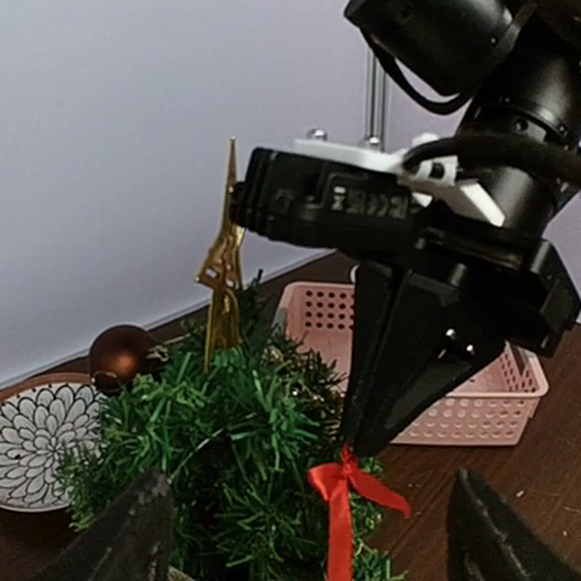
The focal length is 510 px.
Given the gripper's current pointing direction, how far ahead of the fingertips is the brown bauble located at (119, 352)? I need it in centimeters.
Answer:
16.2cm
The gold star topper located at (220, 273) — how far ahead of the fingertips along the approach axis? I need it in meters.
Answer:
0.116m
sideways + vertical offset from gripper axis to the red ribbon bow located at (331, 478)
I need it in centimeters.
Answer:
Right by 0.8cm, down by 7.6cm
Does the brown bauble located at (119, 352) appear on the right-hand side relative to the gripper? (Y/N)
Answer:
N
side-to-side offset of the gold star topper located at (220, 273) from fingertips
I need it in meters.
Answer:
Left by 0.037m
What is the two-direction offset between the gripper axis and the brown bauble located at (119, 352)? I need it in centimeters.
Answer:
Left by 11.2cm, down by 9.2cm
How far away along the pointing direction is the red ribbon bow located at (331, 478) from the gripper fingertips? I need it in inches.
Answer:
2.6in
